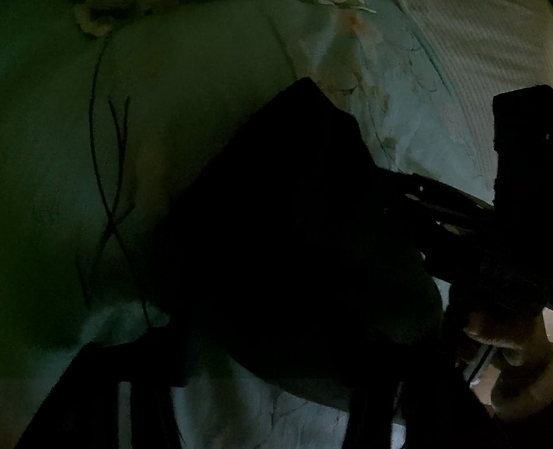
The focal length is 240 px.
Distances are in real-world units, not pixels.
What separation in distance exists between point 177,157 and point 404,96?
281 mm

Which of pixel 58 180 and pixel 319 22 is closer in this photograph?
pixel 58 180

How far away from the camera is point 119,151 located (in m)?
0.089

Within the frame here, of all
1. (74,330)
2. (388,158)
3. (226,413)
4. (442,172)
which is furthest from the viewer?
(442,172)

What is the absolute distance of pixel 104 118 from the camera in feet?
0.274

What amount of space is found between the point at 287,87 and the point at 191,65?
6.6 cm

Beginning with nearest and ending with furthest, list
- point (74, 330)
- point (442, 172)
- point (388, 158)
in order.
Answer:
point (74, 330) → point (388, 158) → point (442, 172)

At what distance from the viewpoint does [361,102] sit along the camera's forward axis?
19.4 centimetres

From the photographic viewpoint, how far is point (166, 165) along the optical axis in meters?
0.101

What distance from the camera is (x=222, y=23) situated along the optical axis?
120mm

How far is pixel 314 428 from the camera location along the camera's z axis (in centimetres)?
14.3

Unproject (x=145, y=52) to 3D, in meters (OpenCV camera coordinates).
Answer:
(-0.070, -0.094, 0.093)

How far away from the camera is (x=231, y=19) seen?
0.124m

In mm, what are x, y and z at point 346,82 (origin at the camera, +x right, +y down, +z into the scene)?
(65, -127, 185)

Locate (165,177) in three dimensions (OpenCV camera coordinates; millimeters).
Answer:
(-50, -21, 101)

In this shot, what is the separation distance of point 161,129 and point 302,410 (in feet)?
0.659

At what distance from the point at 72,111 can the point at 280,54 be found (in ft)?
0.463

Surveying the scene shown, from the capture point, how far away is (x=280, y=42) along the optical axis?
146 millimetres

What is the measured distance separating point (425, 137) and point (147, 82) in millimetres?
317

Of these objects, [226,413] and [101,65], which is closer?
[101,65]

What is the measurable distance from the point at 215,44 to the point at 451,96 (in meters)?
0.437

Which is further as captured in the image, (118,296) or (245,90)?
(245,90)

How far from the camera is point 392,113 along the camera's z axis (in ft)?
0.735
